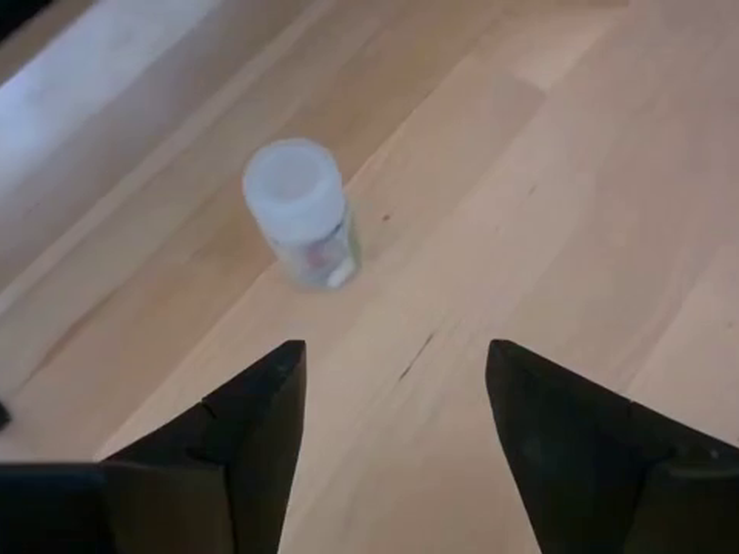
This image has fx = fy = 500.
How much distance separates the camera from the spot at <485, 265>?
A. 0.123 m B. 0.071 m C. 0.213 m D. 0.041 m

C. 0.213 m

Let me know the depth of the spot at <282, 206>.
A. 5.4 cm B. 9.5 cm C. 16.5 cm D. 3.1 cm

C. 16.5 cm

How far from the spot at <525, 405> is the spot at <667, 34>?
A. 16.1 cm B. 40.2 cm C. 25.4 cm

C. 25.4 cm

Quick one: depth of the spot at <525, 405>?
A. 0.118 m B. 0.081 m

B. 0.081 m

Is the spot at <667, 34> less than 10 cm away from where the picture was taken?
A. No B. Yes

A. No

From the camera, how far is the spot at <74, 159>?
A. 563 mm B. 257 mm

B. 257 mm

